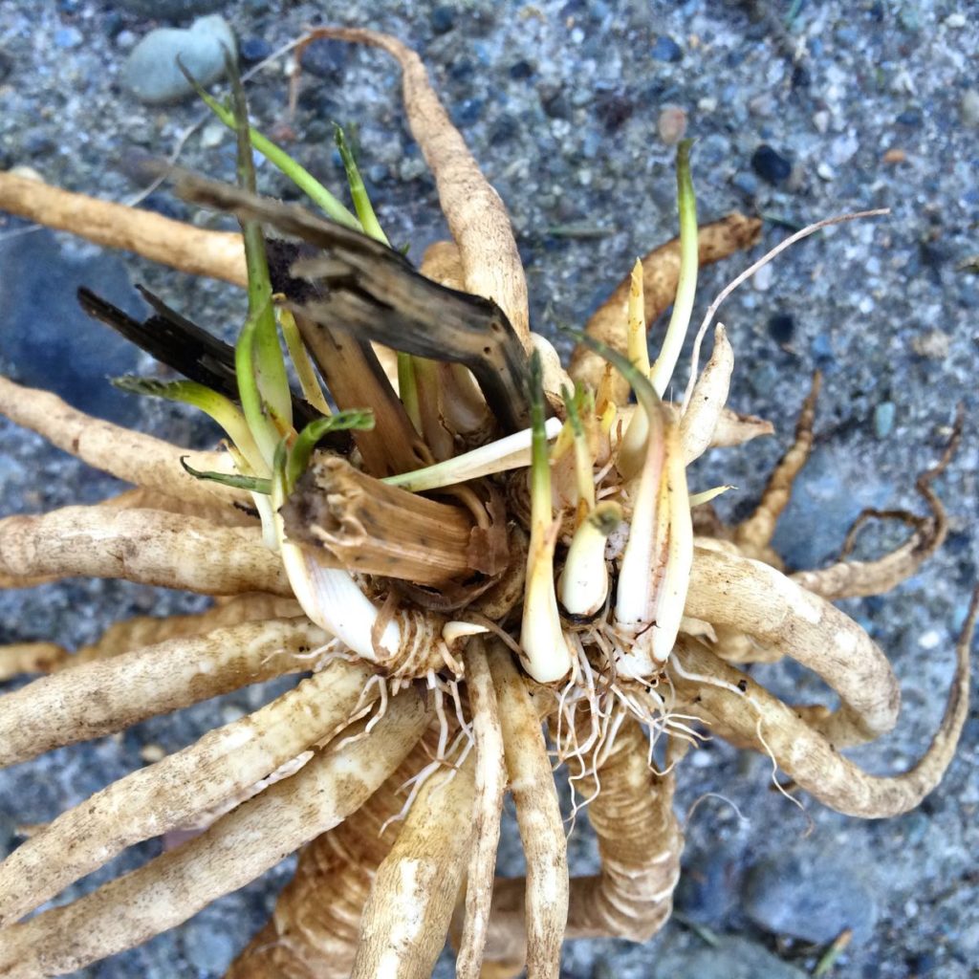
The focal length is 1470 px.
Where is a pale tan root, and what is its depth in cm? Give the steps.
Pixel: (456, 186)
Edge pixels: (371, 31), (527, 344)
Apparent span = sqrt((527 - 371)^2 + (344 - 31)^2) = 350 px
Real span: about 6.0 cm
Distance from the camera = focal length * real span / apparent span = 1470 * 6.0 / 350 = 25.2 cm
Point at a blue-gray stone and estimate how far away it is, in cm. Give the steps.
Pixel: (809, 897)
Edge pixels: (745, 883), (876, 911)
Apparent span = sqrt((876 - 745)^2 + (911 - 883)^2) = 134 px
Real span: about 2.9 cm
Distance from the camera = focal length * real span / apparent span = 1470 * 2.9 / 134 = 31.8 cm
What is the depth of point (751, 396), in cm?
31.7
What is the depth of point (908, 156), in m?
0.316
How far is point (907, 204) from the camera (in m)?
0.316
